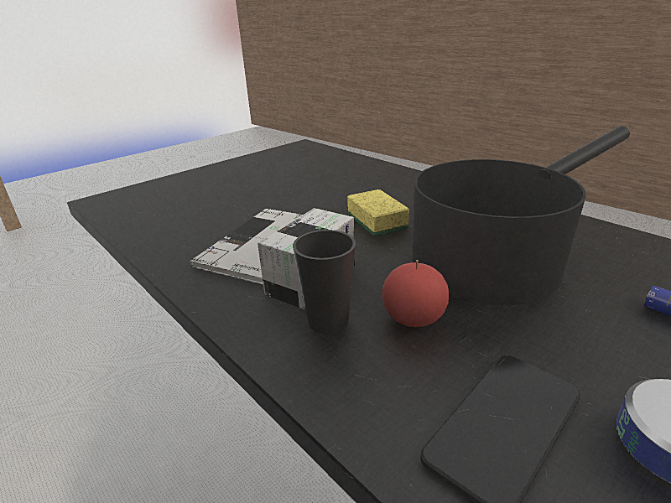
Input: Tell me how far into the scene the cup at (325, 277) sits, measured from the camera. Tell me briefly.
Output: Approximately 44.4 centimetres.
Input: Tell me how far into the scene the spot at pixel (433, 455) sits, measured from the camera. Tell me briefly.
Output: Approximately 34.5 centimetres.
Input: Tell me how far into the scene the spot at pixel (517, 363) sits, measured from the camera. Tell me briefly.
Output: Approximately 42.8 centimetres.
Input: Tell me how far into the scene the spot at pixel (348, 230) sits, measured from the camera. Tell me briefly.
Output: Approximately 57.3 centimetres.
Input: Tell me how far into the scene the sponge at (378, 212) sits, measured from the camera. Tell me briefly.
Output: Approximately 68.3 centimetres.
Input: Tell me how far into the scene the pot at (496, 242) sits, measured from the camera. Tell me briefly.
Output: Approximately 48.3 centimetres.
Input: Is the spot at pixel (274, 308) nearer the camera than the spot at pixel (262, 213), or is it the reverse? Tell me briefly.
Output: The spot at pixel (274, 308).
